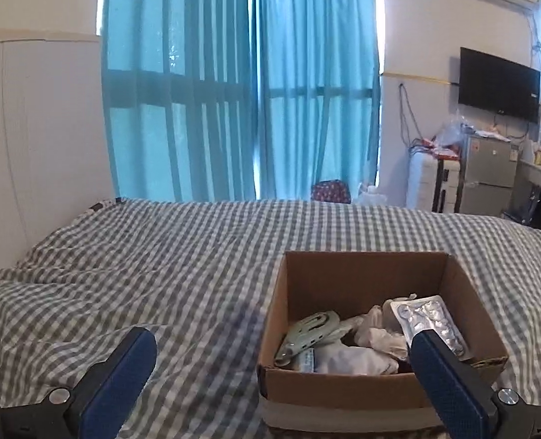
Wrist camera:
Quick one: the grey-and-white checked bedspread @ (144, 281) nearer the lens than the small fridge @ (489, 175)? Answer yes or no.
yes
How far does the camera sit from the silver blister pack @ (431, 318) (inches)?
About 11.2 inches.
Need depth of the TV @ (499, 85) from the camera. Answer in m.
It's about 1.607 meters away.
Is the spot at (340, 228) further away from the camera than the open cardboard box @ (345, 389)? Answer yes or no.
yes
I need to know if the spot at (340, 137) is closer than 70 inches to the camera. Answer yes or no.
no
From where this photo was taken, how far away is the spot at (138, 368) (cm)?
Approximately 8.6 centimeters.
